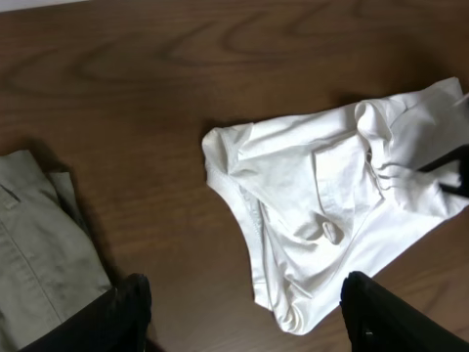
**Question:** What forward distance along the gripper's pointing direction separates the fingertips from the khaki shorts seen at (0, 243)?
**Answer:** About 14.4cm.

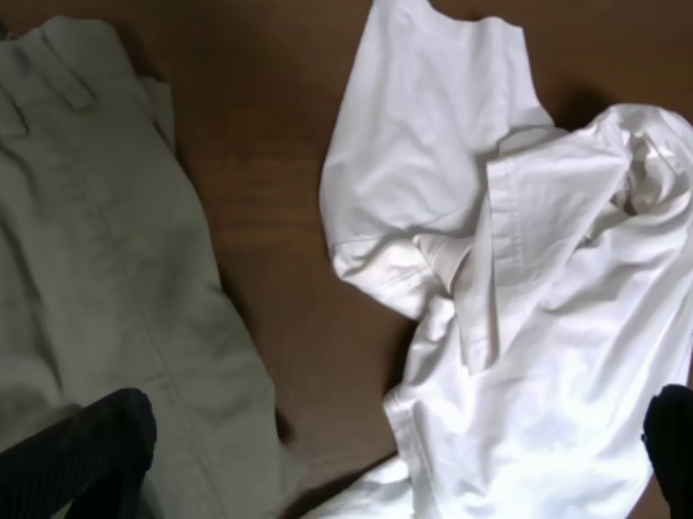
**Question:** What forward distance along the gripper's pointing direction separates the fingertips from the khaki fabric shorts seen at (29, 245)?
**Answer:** About 13.5cm.

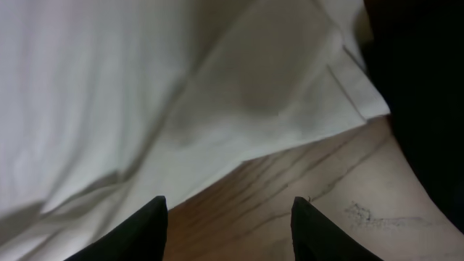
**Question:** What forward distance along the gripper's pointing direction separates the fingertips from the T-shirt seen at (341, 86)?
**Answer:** About 4.5cm.

